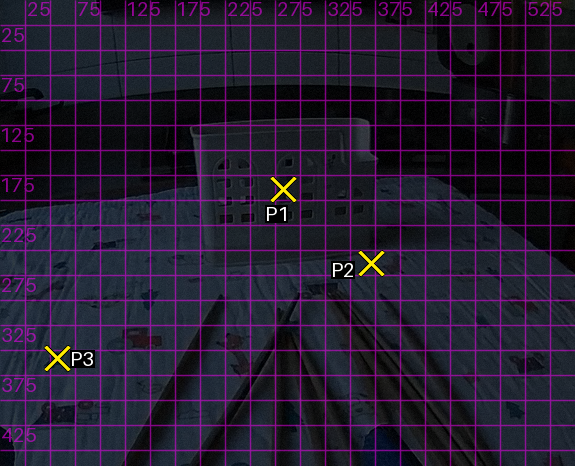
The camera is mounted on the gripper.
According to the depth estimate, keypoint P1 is 44.0 centimeters from the camera.
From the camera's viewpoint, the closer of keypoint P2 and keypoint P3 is keypoint P3.
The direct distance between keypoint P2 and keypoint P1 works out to 12.3 centimeters.
